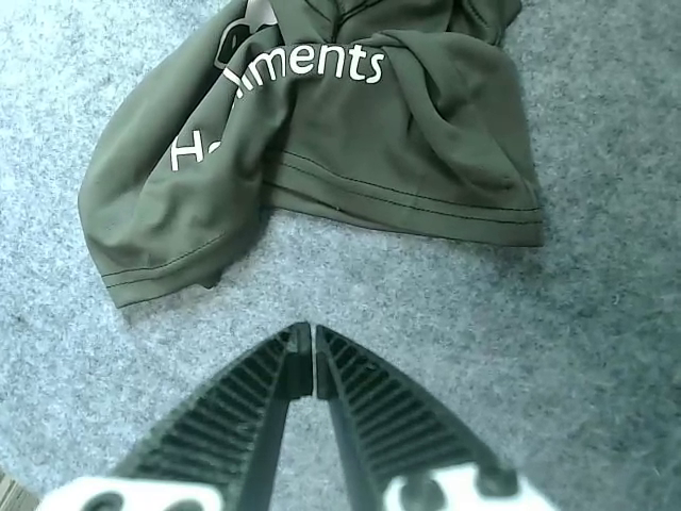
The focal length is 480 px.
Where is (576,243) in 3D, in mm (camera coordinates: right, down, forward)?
(117, -7, 237)

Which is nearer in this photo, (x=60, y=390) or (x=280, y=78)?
(x=280, y=78)

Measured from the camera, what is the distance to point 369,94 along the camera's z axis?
0.22 m

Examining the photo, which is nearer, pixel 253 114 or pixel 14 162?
pixel 253 114

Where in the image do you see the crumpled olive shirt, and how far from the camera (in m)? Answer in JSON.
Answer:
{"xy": [351, 129], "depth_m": 0.228}

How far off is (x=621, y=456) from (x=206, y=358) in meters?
0.21

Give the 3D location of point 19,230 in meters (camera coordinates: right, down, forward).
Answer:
(-0.185, -0.015, 0.279)

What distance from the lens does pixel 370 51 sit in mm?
217

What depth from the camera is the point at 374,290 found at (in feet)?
0.82

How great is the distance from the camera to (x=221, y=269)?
257 millimetres

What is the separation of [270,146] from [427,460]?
0.19 m

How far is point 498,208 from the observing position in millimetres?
231

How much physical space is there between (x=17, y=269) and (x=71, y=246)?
0.120ft

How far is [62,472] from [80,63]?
232mm

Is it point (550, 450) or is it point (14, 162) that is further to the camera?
point (14, 162)

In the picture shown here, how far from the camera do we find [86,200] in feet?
0.82

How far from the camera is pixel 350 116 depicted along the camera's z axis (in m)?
0.23

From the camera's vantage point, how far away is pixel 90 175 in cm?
25.1
